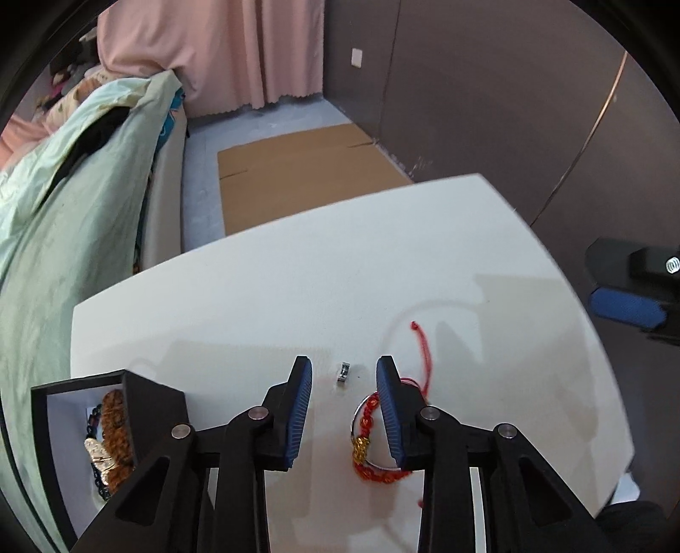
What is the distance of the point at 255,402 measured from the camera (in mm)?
134

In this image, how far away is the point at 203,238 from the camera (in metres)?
0.740

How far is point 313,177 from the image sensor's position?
885mm

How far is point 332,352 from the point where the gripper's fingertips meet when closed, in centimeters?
2.0

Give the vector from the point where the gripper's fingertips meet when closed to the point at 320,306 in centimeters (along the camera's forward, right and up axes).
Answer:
(3.3, -1.3, 2.8)

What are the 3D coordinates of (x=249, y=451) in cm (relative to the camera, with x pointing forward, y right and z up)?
(6.0, -2.6, -4.3)

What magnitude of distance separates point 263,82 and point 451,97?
3.462 ft

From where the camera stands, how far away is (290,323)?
157 mm

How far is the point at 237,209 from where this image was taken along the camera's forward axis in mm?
801

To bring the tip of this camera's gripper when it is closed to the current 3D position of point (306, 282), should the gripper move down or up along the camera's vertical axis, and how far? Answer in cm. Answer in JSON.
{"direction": "up", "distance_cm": 4.4}

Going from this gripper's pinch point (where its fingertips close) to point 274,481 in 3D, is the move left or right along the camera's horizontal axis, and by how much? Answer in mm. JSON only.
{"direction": "left", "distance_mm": 37}

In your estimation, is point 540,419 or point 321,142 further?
point 321,142

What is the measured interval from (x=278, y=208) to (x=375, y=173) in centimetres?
38.9

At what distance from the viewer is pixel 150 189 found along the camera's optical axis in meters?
0.467

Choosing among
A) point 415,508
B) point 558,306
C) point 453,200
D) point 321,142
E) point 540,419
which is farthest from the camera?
point 321,142

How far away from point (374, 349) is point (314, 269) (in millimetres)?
67

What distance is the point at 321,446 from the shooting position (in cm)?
12.5

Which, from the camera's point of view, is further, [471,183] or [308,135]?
[308,135]

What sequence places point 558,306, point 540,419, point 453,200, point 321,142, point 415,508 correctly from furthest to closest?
point 321,142 → point 453,200 → point 558,306 → point 540,419 → point 415,508

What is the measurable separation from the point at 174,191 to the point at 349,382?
79.2 centimetres

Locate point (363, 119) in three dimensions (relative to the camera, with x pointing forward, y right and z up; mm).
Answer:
(1013, 99, 815)

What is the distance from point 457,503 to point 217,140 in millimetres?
1446

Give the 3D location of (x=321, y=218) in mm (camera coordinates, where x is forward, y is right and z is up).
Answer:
(197, -16, 60)

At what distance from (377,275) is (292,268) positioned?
0.058 metres

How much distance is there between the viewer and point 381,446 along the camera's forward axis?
0.413 feet

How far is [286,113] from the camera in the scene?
1170mm
